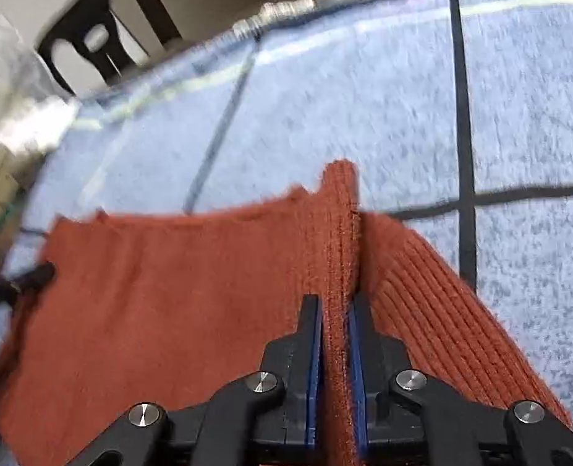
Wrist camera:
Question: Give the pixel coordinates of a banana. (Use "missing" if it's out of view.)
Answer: missing

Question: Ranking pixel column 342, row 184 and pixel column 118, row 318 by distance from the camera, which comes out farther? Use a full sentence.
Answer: Between pixel column 342, row 184 and pixel column 118, row 318, the object deeper in the scene is pixel column 118, row 318.

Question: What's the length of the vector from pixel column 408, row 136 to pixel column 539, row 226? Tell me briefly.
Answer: Pixel column 408, row 136 and pixel column 539, row 226 are 0.076m apart.

